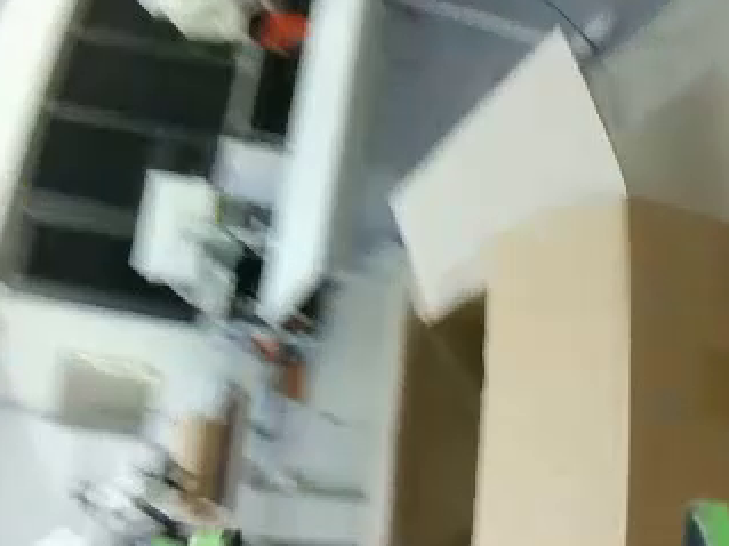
Q: What's the as-the-crow-flies distance from the box at (609, 394) to the spot at (675, 540)?
a: 3 cm b: 5 cm c: 2 cm d: 10 cm
A: d
Q: Which is at less depth: the spot at (129, 174) or the spot at (675, 540)?
a: the spot at (129, 174) b: the spot at (675, 540)
A: b
Q: Has the box at (609, 394) got more than 90 cm of space between it and the camera?
a: Yes b: No
A: b
Q: For this photo, is the spot at (147, 380) or the spot at (627, 538) closer to the camera?
a: the spot at (627, 538) b: the spot at (147, 380)
A: a
Q: What's the distance to the spot at (629, 44) from the camera position?
a: 642 cm b: 220 cm c: 1098 cm d: 376 cm
A: b
Q: which of the spot at (55, 428) and the spot at (702, 480) does the camera see from farther away
a: the spot at (702, 480) b: the spot at (55, 428)
A: b
Q: How far do you reckon the spot at (55, 428) is from the spot at (627, 538)?
a: 82 cm b: 283 cm c: 152 cm d: 527 cm
A: d
